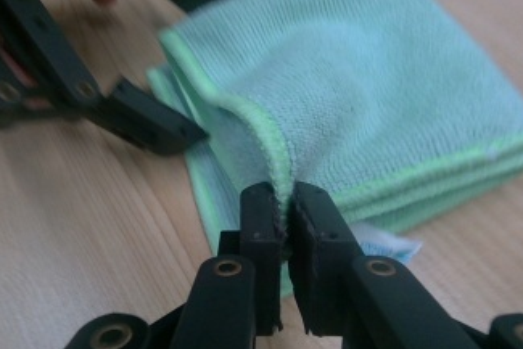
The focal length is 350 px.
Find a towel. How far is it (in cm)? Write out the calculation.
Location: (345, 92)
Edge pixels: (203, 125), (520, 95)
Size in the image = sqrt((520 - 203)^2 + (125 - 95)^2) = 318 px
True size ≈ 11.5 cm
Depth = focal length * true size / size in the image = 350 * 11.5 / 318 = 12.7 cm
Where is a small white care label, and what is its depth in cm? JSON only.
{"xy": [380, 243], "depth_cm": 11.2}
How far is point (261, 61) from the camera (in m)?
0.131
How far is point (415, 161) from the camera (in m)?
0.107
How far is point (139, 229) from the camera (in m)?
0.141
